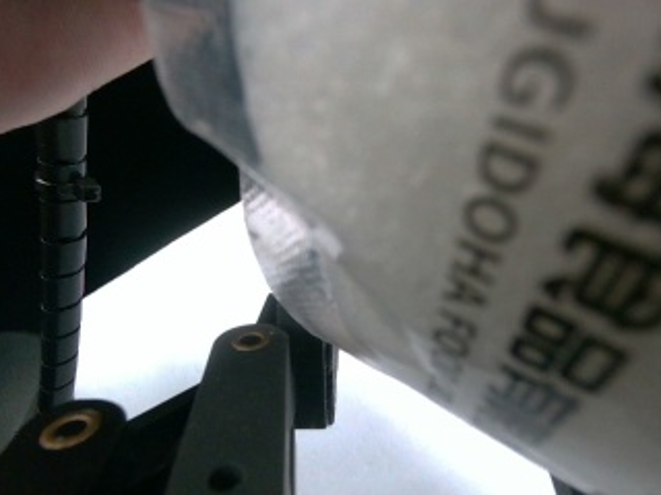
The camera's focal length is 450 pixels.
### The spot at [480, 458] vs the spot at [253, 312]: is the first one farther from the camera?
nope

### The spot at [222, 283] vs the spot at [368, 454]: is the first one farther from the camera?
yep

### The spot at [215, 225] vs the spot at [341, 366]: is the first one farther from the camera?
yep

